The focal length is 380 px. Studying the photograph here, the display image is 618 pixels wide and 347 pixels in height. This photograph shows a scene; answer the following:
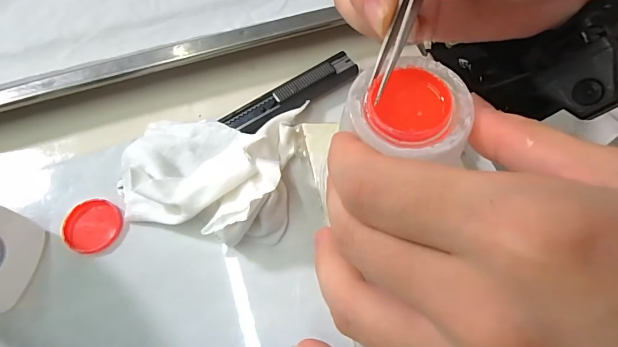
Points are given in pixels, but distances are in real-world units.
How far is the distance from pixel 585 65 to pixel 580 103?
0.055 ft

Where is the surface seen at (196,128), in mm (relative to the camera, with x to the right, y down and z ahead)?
(-57, -23, 194)

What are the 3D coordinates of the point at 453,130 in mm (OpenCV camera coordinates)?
(45, -13, 118)

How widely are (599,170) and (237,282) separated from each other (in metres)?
0.14

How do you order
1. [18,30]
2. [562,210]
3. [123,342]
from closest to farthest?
[562,210], [123,342], [18,30]

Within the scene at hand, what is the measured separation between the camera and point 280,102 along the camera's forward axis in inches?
7.80

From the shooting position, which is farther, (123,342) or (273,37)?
(273,37)

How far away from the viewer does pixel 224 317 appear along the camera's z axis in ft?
0.53

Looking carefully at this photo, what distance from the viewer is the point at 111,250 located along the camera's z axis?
0.18 meters

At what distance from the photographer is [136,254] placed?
0.577 feet

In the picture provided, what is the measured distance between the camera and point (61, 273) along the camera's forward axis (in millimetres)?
173

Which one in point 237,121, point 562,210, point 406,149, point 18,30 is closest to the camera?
point 562,210

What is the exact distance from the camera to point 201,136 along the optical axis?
0.19 meters

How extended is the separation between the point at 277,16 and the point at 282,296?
0.17 meters

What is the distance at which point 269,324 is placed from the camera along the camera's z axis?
15.5 centimetres

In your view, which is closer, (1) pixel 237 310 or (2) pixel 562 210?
(2) pixel 562 210

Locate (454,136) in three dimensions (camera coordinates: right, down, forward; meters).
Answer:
(0.045, -0.011, 0.117)

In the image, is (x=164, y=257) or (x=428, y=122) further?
(x=164, y=257)

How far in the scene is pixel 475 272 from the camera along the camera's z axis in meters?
0.08

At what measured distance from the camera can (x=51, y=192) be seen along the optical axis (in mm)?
194

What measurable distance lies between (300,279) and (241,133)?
0.08 meters

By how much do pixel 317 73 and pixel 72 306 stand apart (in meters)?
0.16

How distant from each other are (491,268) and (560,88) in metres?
0.15
